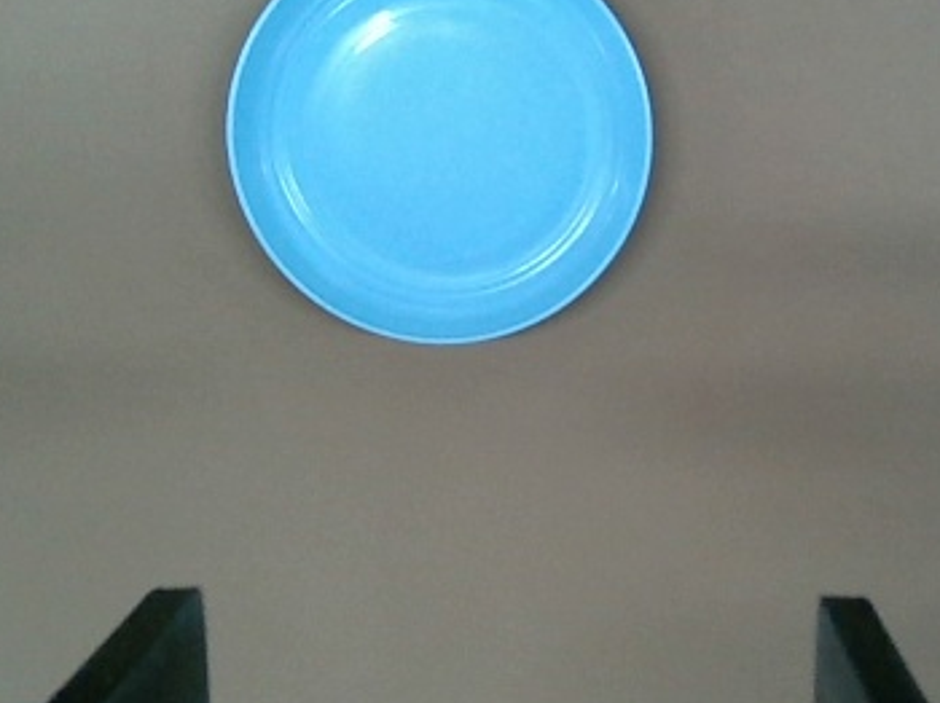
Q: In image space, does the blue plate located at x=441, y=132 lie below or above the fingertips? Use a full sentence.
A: In the camera image, the blue plate located at x=441, y=132 is above the fingertips.
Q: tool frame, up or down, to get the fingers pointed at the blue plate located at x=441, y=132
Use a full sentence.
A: To aim directly at the blue plate located at x=441, y=132, the end effector must shift, in its own frame, up.
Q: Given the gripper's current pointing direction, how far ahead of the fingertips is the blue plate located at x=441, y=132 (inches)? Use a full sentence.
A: Measured along the approach axis, the fingertips are short of the blue plate located at x=441, y=132 by 14 inches.
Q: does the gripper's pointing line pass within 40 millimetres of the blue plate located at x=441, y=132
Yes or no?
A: No.
